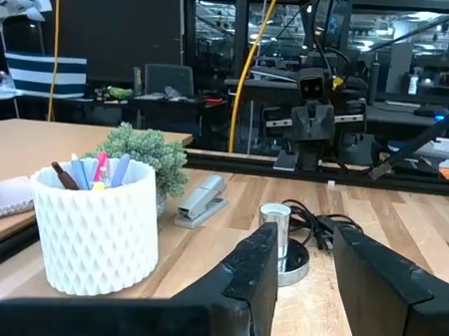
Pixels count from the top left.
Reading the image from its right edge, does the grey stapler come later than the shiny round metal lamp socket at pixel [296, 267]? Yes
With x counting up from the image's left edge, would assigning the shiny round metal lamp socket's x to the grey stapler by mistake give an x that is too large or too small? Too large
